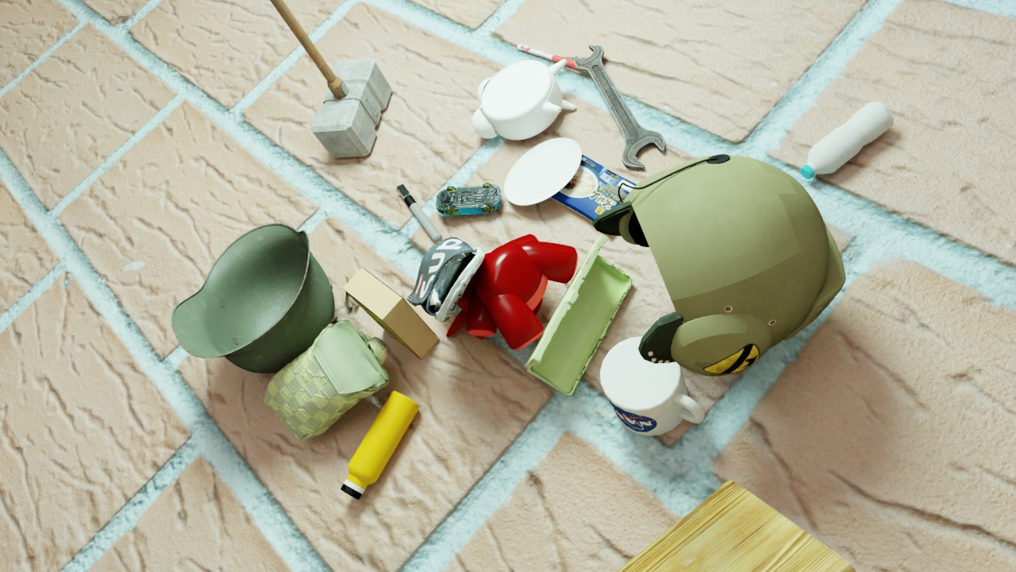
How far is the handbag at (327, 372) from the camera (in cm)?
101.0
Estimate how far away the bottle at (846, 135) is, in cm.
96.8
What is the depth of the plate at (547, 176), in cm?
111.3
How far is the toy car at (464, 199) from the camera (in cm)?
113.5
